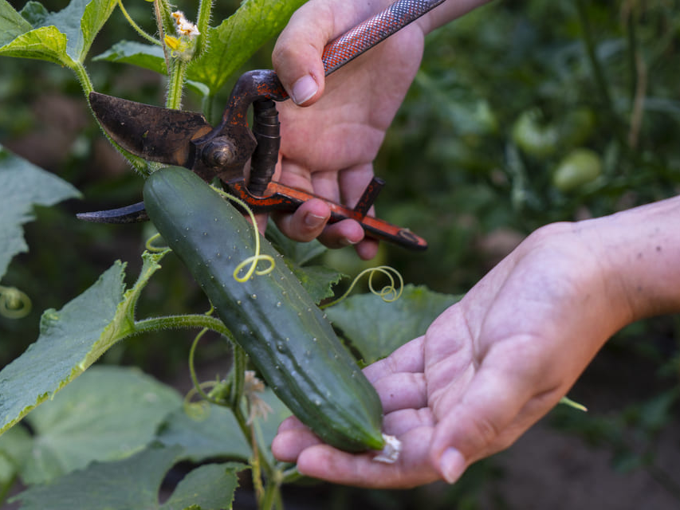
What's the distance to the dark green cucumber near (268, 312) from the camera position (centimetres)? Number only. 43.1
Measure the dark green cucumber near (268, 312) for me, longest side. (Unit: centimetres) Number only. 16.2
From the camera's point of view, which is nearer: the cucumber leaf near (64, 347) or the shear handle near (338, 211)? cucumber leaf
